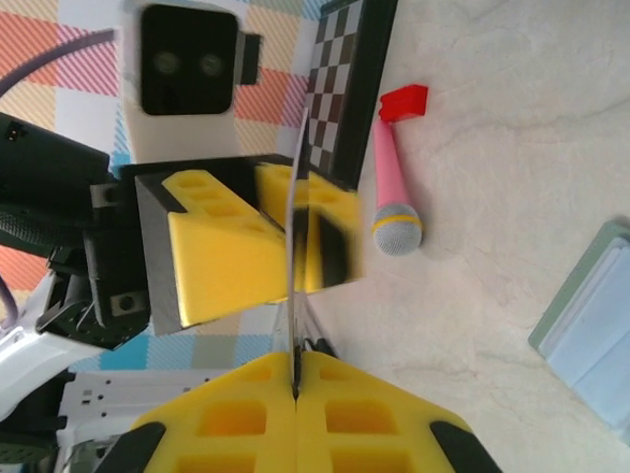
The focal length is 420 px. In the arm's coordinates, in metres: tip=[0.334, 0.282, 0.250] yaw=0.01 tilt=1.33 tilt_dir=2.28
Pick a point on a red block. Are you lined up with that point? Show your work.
Red block: at (404, 102)
Where the gripper would land, going straight down: right of the image
Error right in the image ≈ -0.225 m
Error up in the image ≈ 0.287 m
Image right, in the arm's axes = (cos(yaw), sin(yaw)) = (cos(0.01), sin(0.01)) = (1.000, 0.010)
Image up, in the arm's axes = (-sin(yaw), cos(yaw)) = (-0.010, 1.000)
Move = error right × image right + error up × image up = -0.225 × (1.000, 0.010) + 0.287 × (-0.010, 1.000) = (-0.228, 0.285) m
Goal = tip + move = (0.334, 0.282) + (-0.228, 0.285) = (0.106, 0.567) m
Length of the move = √((-0.228)² + 0.285²) = 0.365 m
Lined up (within 0.02 m)? 0.365 ≥ 0.02, so no
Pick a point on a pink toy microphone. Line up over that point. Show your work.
Pink toy microphone: at (391, 188)
Where the gripper would land, going straight down: right of the image
Error right in the image ≈ -0.256 m
Error up in the image ≈ 0.195 m
Image right, in the arm's axes = (cos(yaw), sin(yaw)) = (cos(0.01), sin(0.01)) = (1.000, 0.010)
Image up, in the arm's axes = (-sin(yaw), cos(yaw)) = (-0.010, 1.000)
Move = error right × image right + error up × image up = -0.256 × (1.000, 0.010) + 0.195 × (-0.010, 1.000) = (-0.258, 0.192) m
Goal = tip + move = (0.334, 0.282) + (-0.258, 0.192) = (0.076, 0.474) m
Length of the move = √((-0.258)² + 0.192²) = 0.322 m
Lined up before the move (within 0.02 m)? 0.322 ≥ 0.02, so no
